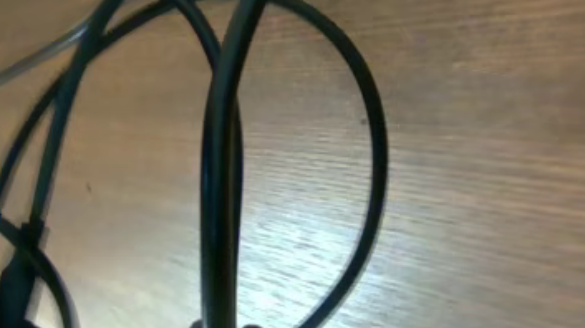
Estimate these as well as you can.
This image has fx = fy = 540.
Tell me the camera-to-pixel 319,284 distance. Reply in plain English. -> I'd say 228 mm.
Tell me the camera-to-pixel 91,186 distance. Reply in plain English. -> I'd say 348 mm.
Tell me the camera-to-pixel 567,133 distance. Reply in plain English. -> I'd say 153 mm.
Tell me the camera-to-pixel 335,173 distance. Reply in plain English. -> I'd say 209 mm.
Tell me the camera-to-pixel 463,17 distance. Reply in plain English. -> I'd say 163 mm.
